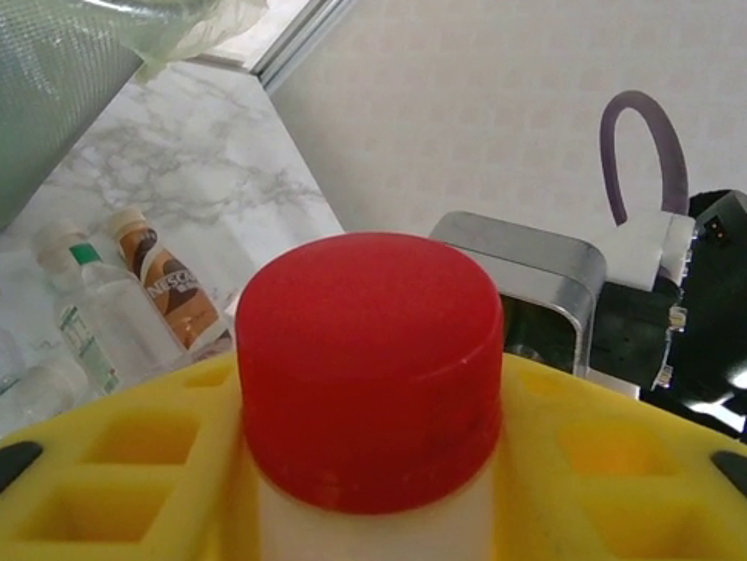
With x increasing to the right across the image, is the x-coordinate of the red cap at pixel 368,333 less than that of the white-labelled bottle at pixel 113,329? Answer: No.
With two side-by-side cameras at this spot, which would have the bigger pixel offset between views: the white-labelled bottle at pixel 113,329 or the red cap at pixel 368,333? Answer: The red cap.
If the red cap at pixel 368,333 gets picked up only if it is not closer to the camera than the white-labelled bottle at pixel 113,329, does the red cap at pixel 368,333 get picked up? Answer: No.
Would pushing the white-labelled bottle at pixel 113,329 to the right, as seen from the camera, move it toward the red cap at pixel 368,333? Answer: Yes.
